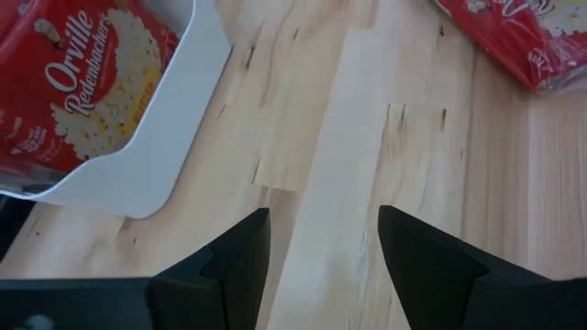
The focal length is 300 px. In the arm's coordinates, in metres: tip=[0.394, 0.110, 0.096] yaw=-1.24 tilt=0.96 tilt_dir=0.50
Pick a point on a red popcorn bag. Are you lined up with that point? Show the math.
Red popcorn bag: at (528, 31)
Spot straight below the gripper: (345, 272)
Offset right in the picture ~ 0.138 m
Offset up in the picture ~ 0.139 m
Picture right, in the arm's axes = (cos(yaw), sin(yaw)) = (cos(-1.24), sin(-1.24)) = (0.325, -0.946)
Picture up, in the arm's axes = (-sin(yaw), cos(yaw)) = (0.946, 0.325)
Move = offset right * picture right + offset up * picture up = 0.138 * (0.325, -0.946) + 0.139 * (0.946, 0.325) = (0.176, -0.085) m
New position = tip + move = (0.394, 0.110) + (0.176, -0.085) = (0.570, 0.025) m
Length of the move = sqrt(0.176**2 + (-0.085)**2) = 0.195 m
Lined up (within 0.02 m)? 0.195 >= 0.02, so no
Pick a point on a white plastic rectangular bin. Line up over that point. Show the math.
White plastic rectangular bin: at (121, 183)
Spot straight below the gripper: (345, 272)
Offset right in the picture ~ -0.123 m
Offset up in the picture ~ 0.044 m
Picture right, in the arm's axes = (cos(yaw), sin(yaw)) = (cos(-1.24), sin(-1.24)) = (0.325, -0.946)
Picture up, in the arm's axes = (-sin(yaw), cos(yaw)) = (0.946, 0.325)
Move = offset right * picture right + offset up * picture up = -0.123 * (0.325, -0.946) + 0.044 * (0.946, 0.325) = (0.002, 0.131) m
New position = tip + move = (0.394, 0.110) + (0.002, 0.131) = (0.396, 0.241) m
Length of the move = sqrt(0.002**2 + 0.131**2) = 0.131 m
Lined up to begin with (within 0.02 m)? 0.131 >= 0.02, so no
